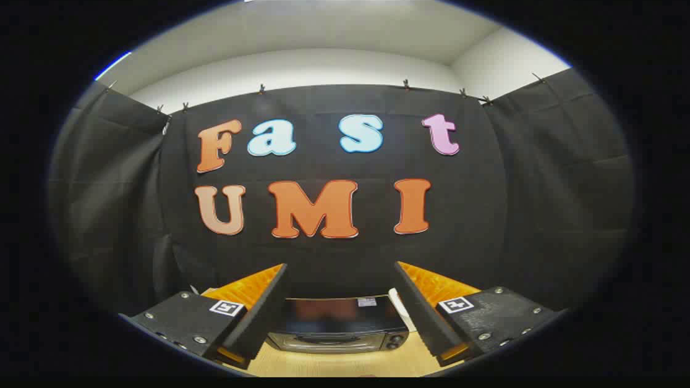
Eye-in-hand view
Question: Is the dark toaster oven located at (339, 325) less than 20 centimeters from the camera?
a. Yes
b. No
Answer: b

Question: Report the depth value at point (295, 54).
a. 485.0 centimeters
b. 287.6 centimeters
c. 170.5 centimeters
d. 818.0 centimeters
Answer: c

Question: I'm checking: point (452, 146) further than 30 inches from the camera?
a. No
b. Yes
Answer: b

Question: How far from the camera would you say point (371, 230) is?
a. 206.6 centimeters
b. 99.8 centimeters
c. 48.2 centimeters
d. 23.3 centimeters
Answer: b

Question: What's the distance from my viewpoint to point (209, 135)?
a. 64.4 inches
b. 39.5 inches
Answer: b

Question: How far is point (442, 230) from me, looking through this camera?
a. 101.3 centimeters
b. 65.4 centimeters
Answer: a

